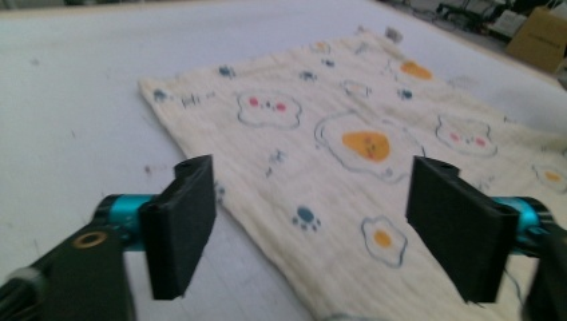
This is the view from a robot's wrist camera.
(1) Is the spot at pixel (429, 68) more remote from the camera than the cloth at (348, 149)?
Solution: Yes.
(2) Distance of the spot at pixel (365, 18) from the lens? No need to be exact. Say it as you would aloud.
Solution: Forty-six centimetres.
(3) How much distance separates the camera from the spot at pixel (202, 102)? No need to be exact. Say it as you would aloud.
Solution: Twenty-three centimetres.
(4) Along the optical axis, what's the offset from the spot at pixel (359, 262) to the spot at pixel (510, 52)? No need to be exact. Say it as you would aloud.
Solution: Two hundred thirty-four centimetres.
